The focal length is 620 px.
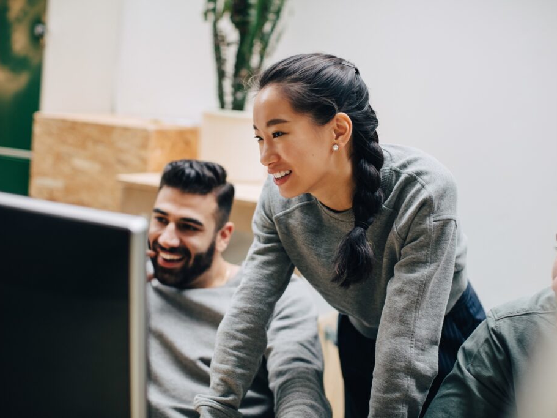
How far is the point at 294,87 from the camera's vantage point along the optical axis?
1041 millimetres

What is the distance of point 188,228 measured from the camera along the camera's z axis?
1.64 meters

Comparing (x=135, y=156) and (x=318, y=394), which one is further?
(x=135, y=156)

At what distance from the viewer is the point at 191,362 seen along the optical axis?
1.42 meters

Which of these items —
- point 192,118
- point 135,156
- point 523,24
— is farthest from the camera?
point 192,118

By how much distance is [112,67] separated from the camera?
3223 millimetres

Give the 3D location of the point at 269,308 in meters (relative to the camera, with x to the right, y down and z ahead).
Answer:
(-0.02, 0.19, 1.20)

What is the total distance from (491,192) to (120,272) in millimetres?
1825

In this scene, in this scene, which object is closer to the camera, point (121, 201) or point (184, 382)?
point (184, 382)

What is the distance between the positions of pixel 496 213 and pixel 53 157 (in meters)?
1.87

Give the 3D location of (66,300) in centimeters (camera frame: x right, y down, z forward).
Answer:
(-19, 8, 57)

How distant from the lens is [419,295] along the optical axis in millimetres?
1002

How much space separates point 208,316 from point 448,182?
73 cm

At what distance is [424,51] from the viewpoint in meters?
2.24

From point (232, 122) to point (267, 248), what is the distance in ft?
3.87

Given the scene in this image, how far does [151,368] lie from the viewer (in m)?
1.43

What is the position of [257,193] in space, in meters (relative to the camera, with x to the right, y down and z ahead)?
(-0.07, -0.05, 2.14)

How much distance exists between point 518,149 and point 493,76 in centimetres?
26

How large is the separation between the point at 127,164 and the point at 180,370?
1.31 metres

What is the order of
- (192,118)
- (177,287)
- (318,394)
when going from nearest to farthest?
(318,394)
(177,287)
(192,118)

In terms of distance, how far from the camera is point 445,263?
1.03 metres

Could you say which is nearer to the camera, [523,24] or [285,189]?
[285,189]

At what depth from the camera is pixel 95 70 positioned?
3.24m
